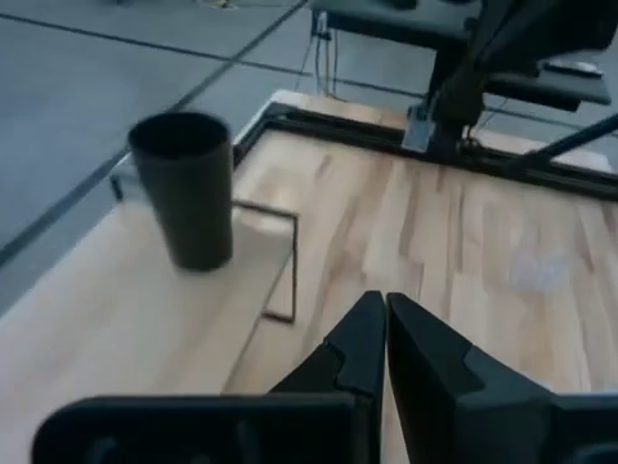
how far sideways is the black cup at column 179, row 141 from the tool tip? Left 5.4 inches
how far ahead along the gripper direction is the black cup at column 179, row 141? Around 8.6 inches
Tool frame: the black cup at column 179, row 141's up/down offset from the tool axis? Up 0.6 inches
